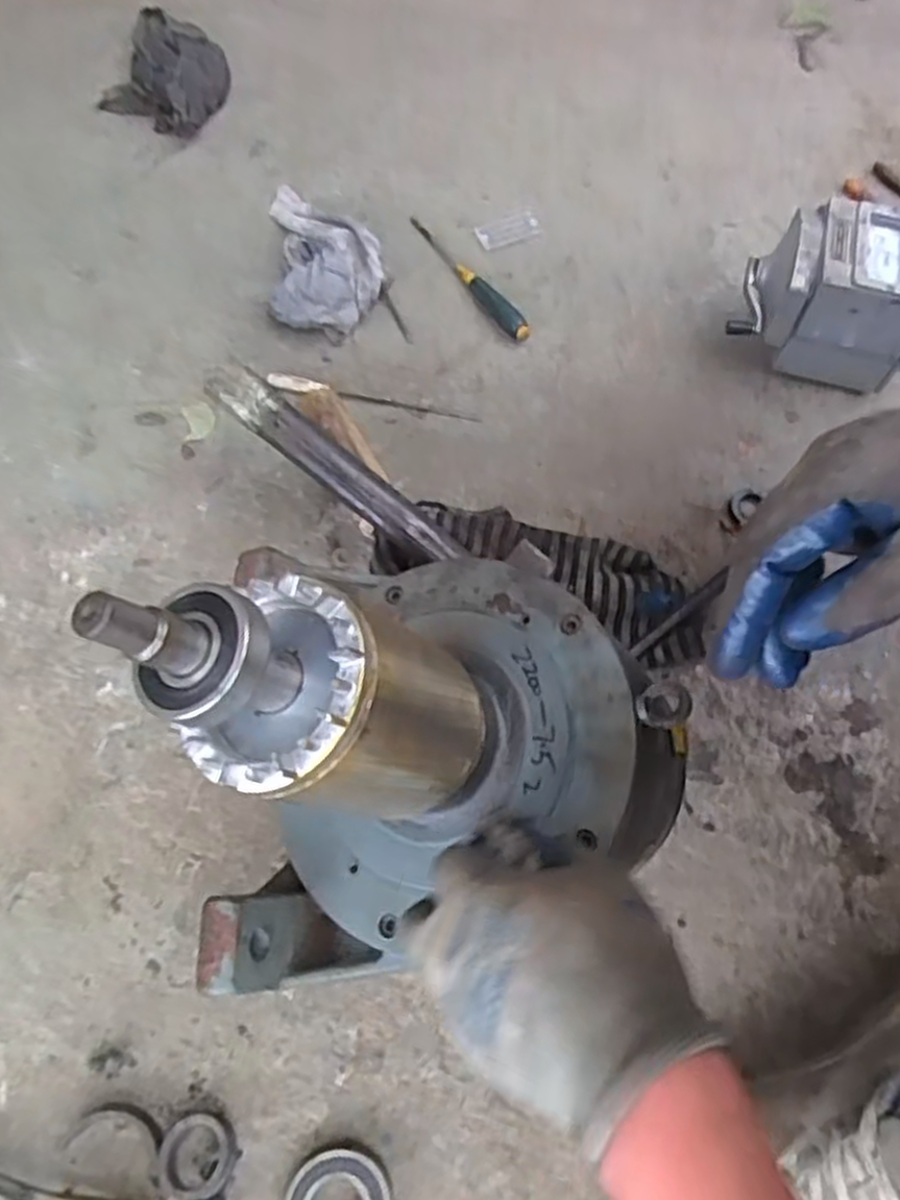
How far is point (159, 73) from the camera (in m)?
0.847
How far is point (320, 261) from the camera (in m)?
0.776
